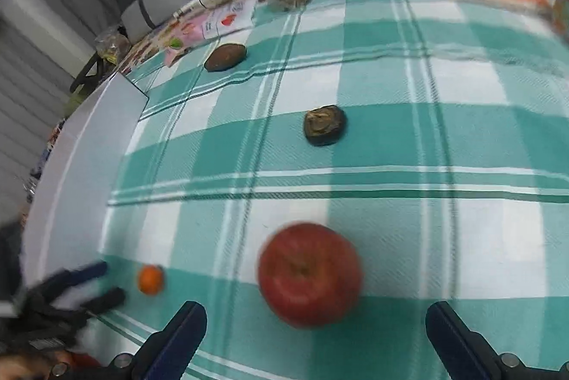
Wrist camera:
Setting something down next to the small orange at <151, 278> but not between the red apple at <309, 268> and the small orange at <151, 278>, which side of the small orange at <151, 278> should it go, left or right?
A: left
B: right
A

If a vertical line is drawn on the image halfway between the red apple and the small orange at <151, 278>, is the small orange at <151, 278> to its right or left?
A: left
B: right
A

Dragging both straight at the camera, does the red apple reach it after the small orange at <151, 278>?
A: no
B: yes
A

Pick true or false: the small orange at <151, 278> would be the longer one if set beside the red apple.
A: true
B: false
B

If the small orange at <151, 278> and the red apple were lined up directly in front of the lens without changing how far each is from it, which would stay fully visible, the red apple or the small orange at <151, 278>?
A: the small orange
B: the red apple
B

